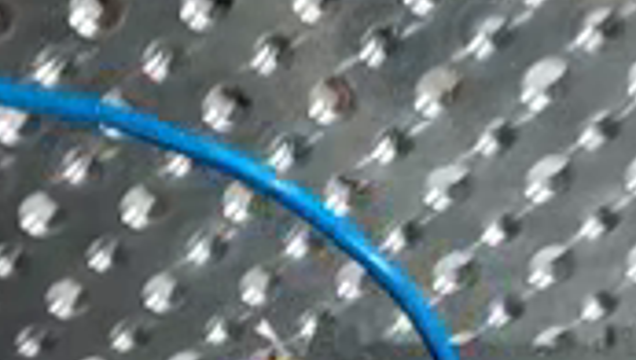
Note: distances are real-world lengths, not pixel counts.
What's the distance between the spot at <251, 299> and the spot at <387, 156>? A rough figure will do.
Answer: approximately 4 centimetres
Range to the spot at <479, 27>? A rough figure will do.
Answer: approximately 20 centimetres
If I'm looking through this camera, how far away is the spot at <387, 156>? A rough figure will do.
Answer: approximately 22 centimetres
